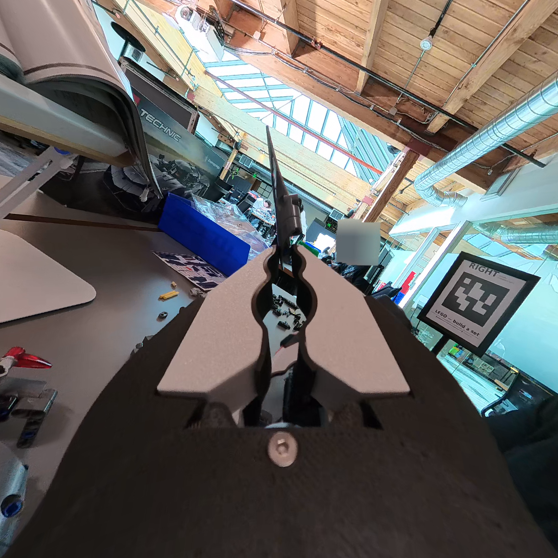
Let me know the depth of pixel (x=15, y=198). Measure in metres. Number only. 0.270
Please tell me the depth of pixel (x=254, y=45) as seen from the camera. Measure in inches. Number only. 159.7
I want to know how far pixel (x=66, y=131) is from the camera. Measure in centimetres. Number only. 21.1
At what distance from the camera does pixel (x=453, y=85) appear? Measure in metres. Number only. 3.061
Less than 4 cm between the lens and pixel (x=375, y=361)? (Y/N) N
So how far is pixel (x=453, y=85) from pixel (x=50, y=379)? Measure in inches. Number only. 176.1
